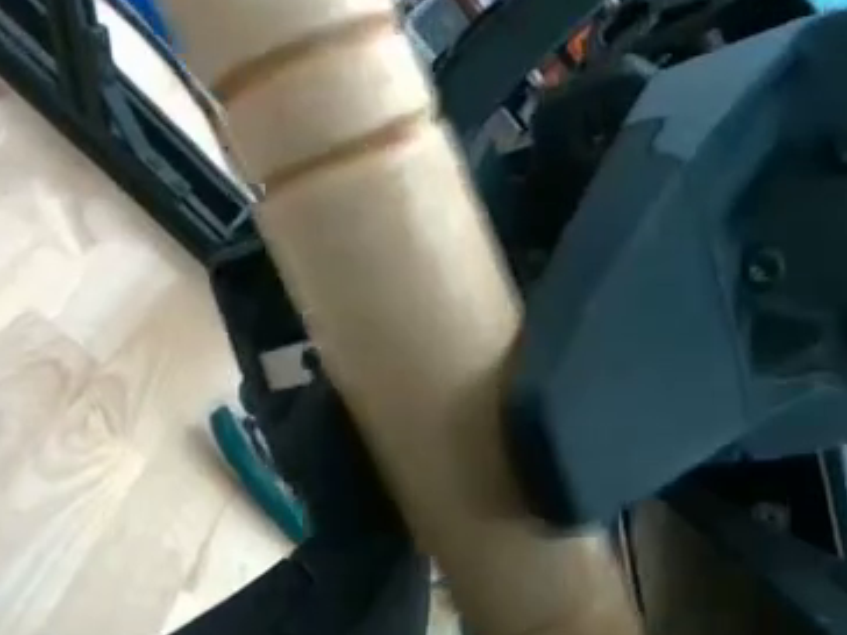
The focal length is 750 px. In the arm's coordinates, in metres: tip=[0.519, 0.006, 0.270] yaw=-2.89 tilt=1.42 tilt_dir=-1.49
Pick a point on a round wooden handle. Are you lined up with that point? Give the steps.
Round wooden handle: at (278, 8)
Spot straight below the gripper: (528, 491)
Offset right in the image ≈ -0.066 m
Offset up in the image ≈ -0.023 m (measured in the arm's xy plane; from this camera angle, the point appears above the landing spot)
Image right, in the arm's axes = (cos(yaw), sin(yaw)) = (cos(-2.89), sin(-2.89)) = (-0.969, -0.249)
Image up, in the arm's axes = (-sin(yaw), cos(yaw)) = (0.249, -0.969)
Move = offset right × image right + offset up × image up = -0.066 × (-0.969, -0.249) + (-0.023) × (0.249, -0.969) = (0.058, 0.039) m
Goal = tip + move = (0.519, 0.006) + (0.058, 0.039) = (0.577, 0.045) m
Distance to move = √(0.058² + 0.039²) = 0.070 m
Lined up (within 0.02 m)? 0.070 ≥ 0.02, so no
